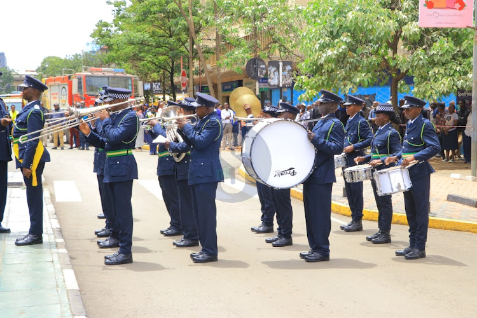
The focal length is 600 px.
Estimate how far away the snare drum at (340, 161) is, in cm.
905.5
